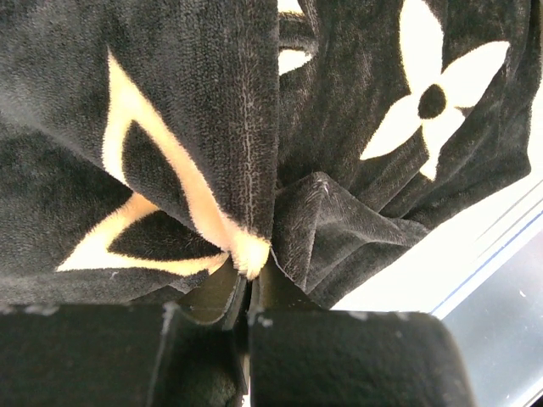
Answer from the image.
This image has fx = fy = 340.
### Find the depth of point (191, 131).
about 14.2 centimetres

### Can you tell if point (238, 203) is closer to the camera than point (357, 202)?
yes

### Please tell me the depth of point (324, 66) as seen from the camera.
about 22.0 centimetres

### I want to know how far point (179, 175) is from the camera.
about 15.0 centimetres

